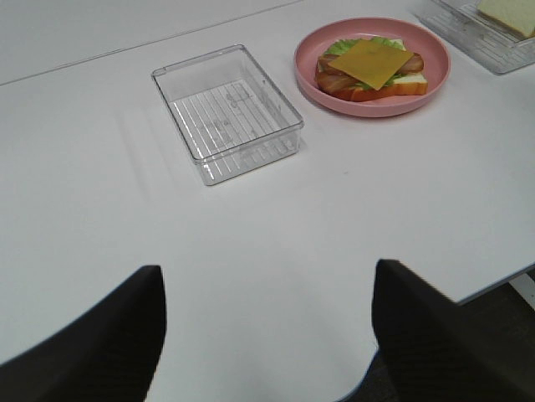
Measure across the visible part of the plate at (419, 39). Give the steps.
Actual size ≈ 20.5 cm
Opposite edges: (294, 67), (450, 67)
Size in the image = 450 - 294 = 156 px
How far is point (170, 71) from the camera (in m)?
0.556
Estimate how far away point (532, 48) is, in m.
0.563
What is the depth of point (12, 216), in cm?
46.4
